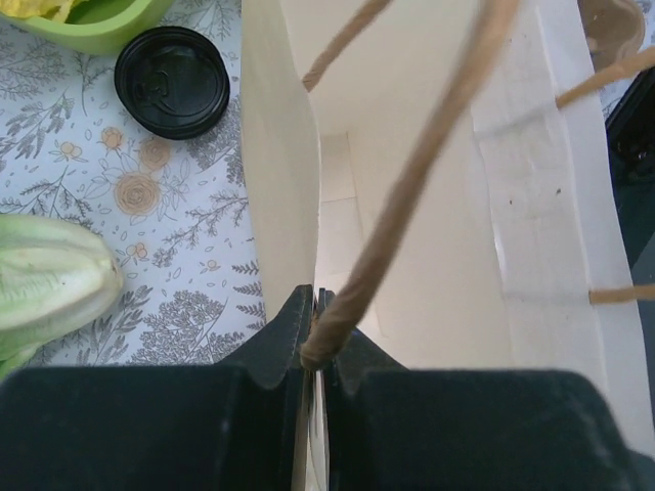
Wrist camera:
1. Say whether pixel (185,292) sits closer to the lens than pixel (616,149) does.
Yes
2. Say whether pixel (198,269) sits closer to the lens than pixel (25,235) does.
No
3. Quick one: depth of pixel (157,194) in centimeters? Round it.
Maybe 37 cm.
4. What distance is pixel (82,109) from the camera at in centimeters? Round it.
Approximately 36 cm.
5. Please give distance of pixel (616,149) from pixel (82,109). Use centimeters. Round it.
Somewhere around 58 cm.
